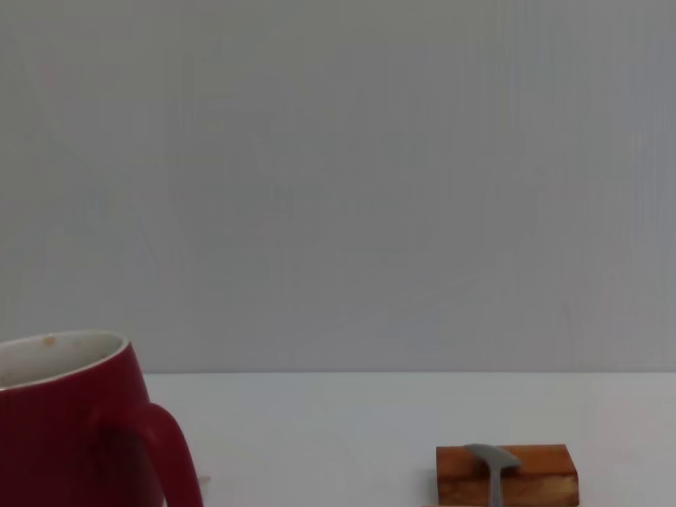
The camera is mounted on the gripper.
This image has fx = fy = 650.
1. Depth to the spot at pixel column 164, row 389, please.
47.9 centimeters.
2. Depth to the spot at pixel column 309, row 426, please.
39.2 centimeters.
3. Depth to the spot at pixel column 516, row 159, please.
42.7 centimeters.
4. Depth to the spot at pixel column 510, row 388, please.
42.8 centimeters.
5. Depth to the spot at pixel column 139, row 481, please.
26.3 centimeters.
